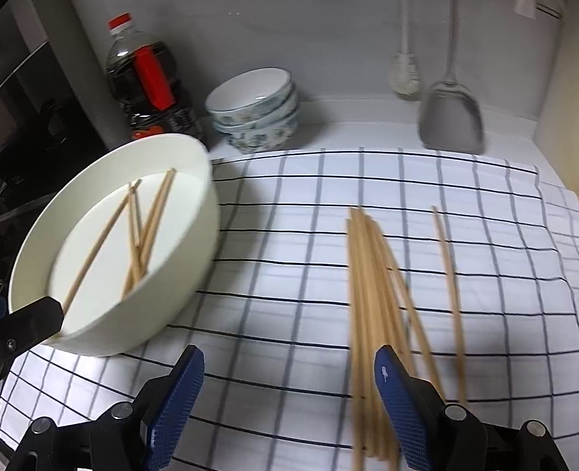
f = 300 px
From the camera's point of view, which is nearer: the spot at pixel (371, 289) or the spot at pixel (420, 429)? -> The spot at pixel (420, 429).
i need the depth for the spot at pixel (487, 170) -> 29.6 cm.
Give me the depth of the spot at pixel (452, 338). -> 20.6 cm.
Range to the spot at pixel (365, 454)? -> 16.1 cm.
